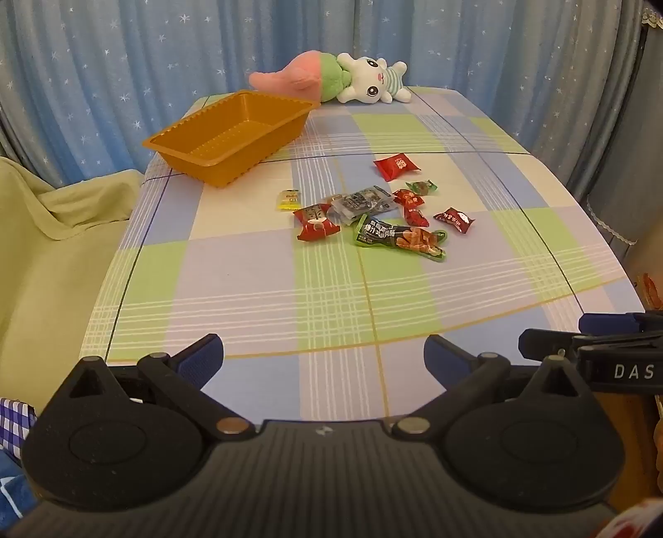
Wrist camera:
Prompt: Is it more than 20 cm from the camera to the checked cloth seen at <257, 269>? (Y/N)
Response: Y.

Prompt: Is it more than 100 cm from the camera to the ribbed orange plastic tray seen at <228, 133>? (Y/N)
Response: N.

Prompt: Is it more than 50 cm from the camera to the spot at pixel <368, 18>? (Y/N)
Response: Y.

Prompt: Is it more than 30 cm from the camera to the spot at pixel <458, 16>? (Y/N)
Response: Y.

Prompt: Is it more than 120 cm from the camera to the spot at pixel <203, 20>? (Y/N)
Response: N.

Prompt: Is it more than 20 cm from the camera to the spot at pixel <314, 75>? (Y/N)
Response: Y.

